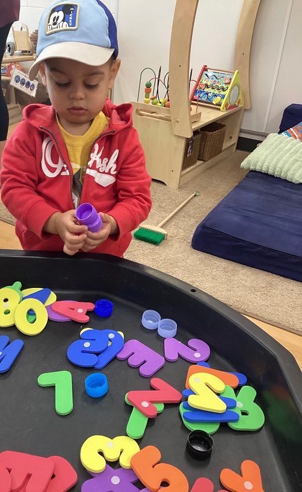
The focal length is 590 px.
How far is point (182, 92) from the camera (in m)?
3.107
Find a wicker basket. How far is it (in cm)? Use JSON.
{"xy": [191, 150], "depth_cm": 350.5}
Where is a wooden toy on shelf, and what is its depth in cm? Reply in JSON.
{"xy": [20, 41], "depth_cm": 413.2}
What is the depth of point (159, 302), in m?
1.823
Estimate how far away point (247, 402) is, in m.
1.670
